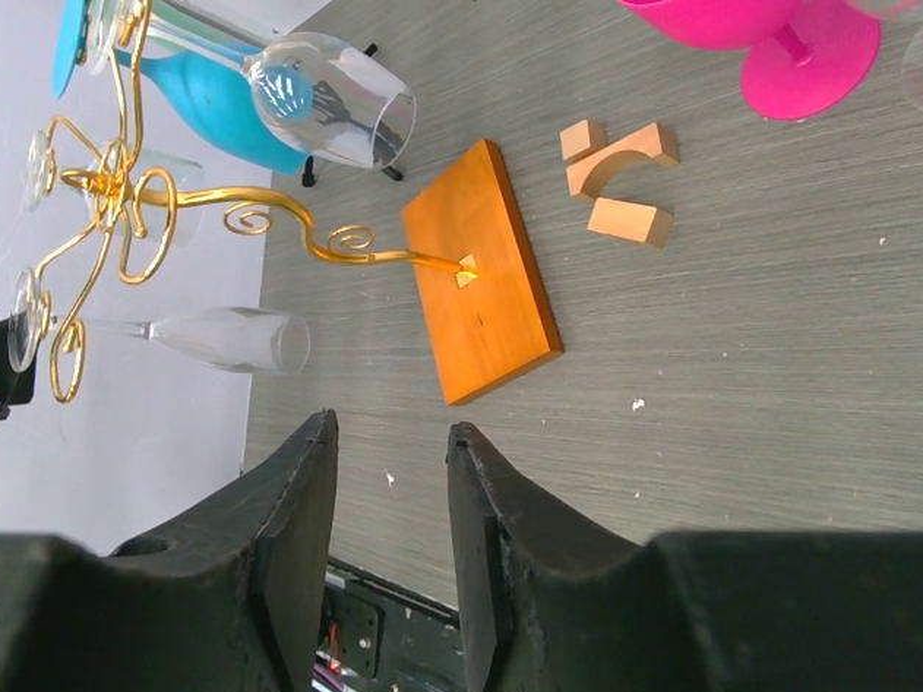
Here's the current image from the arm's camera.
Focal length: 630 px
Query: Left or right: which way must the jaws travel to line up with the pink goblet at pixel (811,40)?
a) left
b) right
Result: b) right
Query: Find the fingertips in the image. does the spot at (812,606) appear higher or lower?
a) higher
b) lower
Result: b) lower
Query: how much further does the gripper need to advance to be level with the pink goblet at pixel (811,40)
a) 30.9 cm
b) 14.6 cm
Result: a) 30.9 cm
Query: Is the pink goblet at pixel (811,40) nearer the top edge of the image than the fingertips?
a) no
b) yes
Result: b) yes
